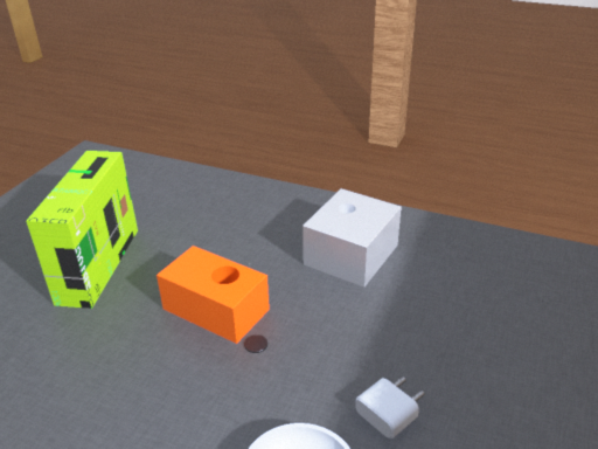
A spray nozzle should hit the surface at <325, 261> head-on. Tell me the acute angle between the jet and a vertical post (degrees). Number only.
90
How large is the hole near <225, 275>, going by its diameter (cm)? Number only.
2.6
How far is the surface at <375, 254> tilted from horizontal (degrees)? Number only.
90
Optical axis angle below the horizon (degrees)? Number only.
35
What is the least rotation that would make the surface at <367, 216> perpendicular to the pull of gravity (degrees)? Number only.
0
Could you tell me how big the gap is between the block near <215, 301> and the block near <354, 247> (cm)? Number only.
7.4
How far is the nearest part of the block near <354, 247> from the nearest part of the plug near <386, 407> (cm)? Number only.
12.5
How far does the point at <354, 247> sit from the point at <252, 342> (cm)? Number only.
13.1
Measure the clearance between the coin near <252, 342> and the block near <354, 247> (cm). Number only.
10.7
